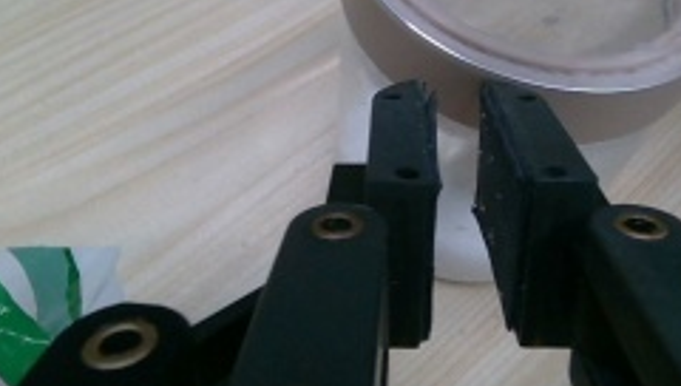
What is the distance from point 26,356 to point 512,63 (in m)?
0.098

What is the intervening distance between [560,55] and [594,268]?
4.7 cm

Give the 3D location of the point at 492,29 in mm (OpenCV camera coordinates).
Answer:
(27, -29, 105)

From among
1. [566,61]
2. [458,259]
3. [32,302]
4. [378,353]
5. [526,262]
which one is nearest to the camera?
[378,353]

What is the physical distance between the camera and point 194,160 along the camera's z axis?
0.641 feet

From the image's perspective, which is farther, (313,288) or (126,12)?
(126,12)

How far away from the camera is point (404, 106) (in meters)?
0.096

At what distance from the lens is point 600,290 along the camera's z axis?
2.73 inches

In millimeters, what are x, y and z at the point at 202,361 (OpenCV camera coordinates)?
(-14, 18, 69)

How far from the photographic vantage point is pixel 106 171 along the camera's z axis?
0.193m

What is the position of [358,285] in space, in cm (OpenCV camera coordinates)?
(0.2, 1.0, 6.6)

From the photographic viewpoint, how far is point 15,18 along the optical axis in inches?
8.69

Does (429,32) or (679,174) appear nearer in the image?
(429,32)

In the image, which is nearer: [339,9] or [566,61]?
[566,61]

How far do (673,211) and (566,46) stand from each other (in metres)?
0.114

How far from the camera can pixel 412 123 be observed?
0.093m

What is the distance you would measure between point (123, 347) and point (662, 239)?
0.198 feet

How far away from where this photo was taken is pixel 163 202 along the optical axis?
188 millimetres

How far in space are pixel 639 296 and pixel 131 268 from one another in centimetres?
14.7

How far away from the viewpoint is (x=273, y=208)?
0.616 feet

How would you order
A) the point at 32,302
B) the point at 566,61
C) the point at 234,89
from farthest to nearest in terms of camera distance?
the point at 234,89 → the point at 32,302 → the point at 566,61

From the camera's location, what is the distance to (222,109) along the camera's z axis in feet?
0.671

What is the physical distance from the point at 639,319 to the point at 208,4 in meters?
0.203
